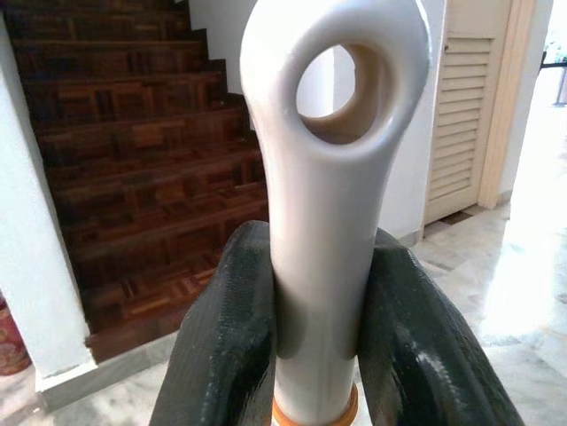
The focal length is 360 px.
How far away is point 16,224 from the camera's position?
80.6 cm

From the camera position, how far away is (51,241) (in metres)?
0.846

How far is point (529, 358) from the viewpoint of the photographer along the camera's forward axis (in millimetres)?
1046

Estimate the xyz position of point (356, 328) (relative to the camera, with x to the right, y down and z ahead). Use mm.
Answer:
(15, 25, 78)

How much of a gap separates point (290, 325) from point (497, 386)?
3.7 cm

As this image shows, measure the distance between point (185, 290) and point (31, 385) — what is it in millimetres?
498

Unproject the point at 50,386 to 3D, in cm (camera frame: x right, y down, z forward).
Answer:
(-60.4, 44.7, 93.3)

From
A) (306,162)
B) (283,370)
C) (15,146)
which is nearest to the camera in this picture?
(306,162)

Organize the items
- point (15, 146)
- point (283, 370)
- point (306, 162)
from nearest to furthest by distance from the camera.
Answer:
point (306, 162) → point (283, 370) → point (15, 146)

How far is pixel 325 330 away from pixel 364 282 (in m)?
0.013

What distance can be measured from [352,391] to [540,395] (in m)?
1.136

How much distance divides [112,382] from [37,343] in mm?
236

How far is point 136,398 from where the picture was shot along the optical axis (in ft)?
3.223

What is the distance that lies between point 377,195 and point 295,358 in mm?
40

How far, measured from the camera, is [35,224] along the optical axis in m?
0.823

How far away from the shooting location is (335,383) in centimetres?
8.6

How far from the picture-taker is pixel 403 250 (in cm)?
8.2

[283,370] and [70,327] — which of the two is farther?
[70,327]

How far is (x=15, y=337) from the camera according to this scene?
1.065 metres

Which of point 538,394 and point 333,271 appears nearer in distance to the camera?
point 333,271

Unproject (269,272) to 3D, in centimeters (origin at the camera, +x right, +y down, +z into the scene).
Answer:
(-0.3, 1.2, 7.0)

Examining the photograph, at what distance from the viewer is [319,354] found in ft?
0.254

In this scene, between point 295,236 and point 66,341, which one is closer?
point 295,236
